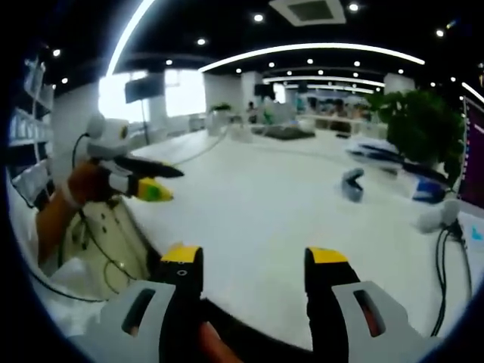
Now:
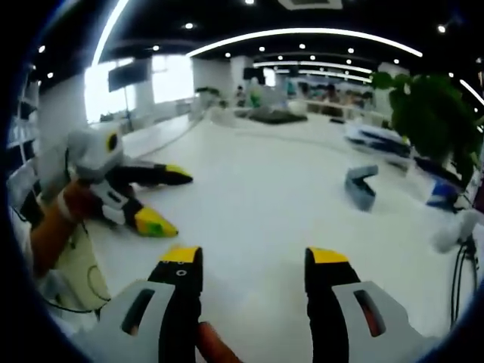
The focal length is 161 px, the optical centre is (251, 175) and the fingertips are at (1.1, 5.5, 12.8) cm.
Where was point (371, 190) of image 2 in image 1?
[360, 188]
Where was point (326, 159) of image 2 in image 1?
[328, 168]
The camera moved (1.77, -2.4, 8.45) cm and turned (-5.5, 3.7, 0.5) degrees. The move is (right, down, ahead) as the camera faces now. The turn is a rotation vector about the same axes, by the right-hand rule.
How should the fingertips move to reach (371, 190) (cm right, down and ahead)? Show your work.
Same point in image 1: (360, 188)
Lens distortion: too large to triangulate
Depth by eye ≈ 17.6 cm
Right of the camera ≈ 16.6 cm
Down from the camera ≈ 2.1 cm
Offset = (right, down, depth) - fingertips = (16.6, 2.1, 17.6) - (1.1, 5.5, 12.8) = (15.5, -3.4, 4.8) cm
Between the fingers? no
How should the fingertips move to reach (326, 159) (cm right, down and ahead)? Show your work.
Same point in image 1: (328, 168)
Lens distortion: too large to triangulate
Depth by eye ≈ 31.7 cm
Right of the camera ≈ 16.0 cm
Down from the camera ≈ -3.4 cm
Offset = (right, down, depth) - fingertips = (16.0, -3.4, 31.7) - (1.1, 5.5, 12.8) = (14.9, -8.9, 18.9) cm
Between the fingers? no
